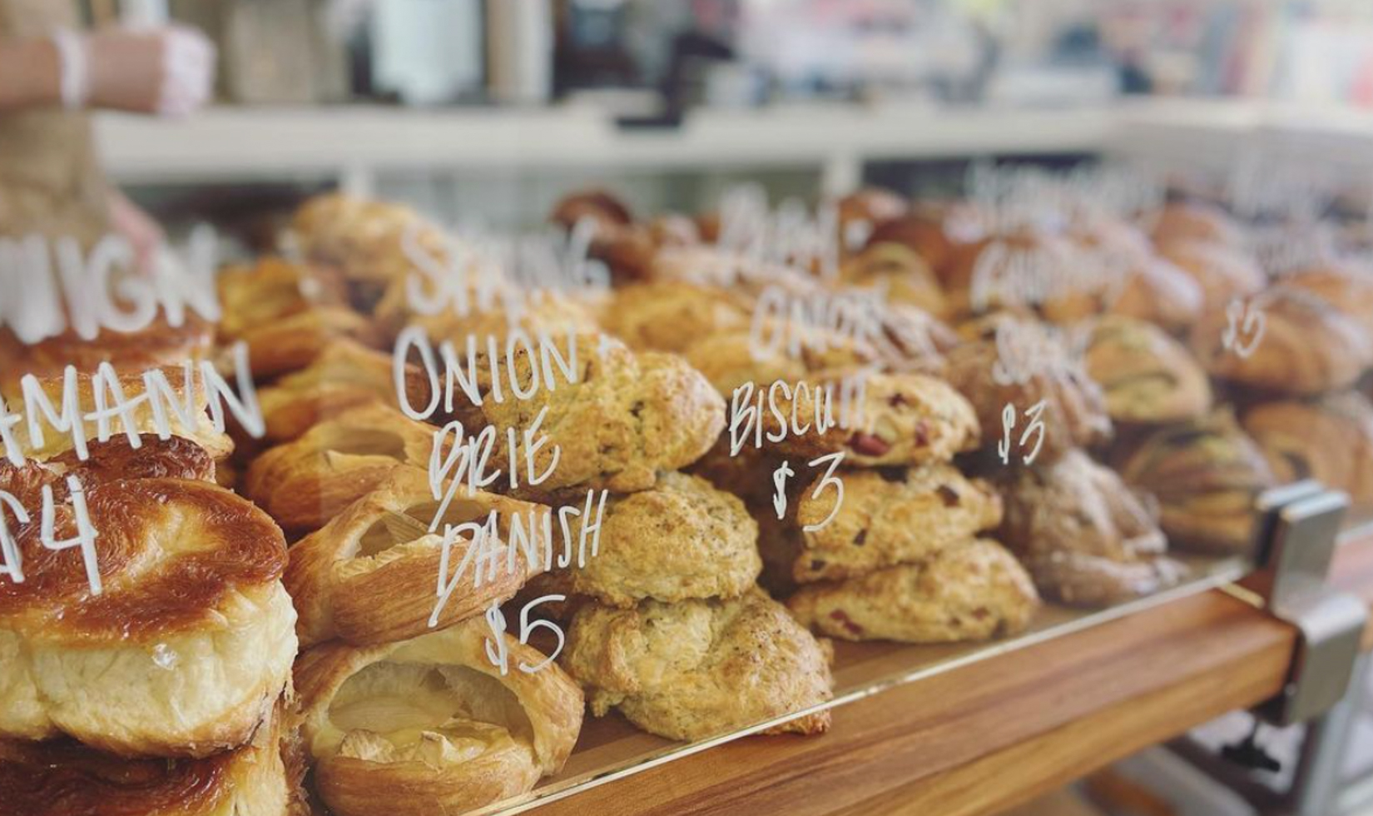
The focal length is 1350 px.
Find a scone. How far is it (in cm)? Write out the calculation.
Location: (603, 415)
Endpoints: (454, 407), (724, 420)
Size in pixels = √((724 − 454)² + (420 − 407)²) = 270 px
Actual size ≈ 9.2 cm
Depth = focal length × actual size / size in pixels = 1350 × 9.2 / 270 = 46.0 cm
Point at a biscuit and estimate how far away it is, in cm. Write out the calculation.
Location: (701, 666)
Endpoints: (563, 653), (830, 678)
Size in pixels = √((830 − 563)² + (678 − 653)²) = 268 px
Actual size ≈ 9.4 cm
Depth = focal length × actual size / size in pixels = 1350 × 9.4 / 268 = 47.4 cm
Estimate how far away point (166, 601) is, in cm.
37.5
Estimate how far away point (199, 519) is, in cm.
39.1
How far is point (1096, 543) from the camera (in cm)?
58.5
